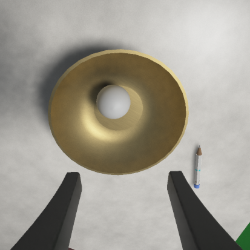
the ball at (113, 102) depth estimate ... 0.20 m.
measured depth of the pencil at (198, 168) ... 0.30 m.
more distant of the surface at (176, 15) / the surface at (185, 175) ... The surface at (185, 175).
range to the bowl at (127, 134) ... 0.27 m.
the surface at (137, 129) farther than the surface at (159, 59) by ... 0.04 m.
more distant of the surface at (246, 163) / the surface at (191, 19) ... The surface at (246, 163).
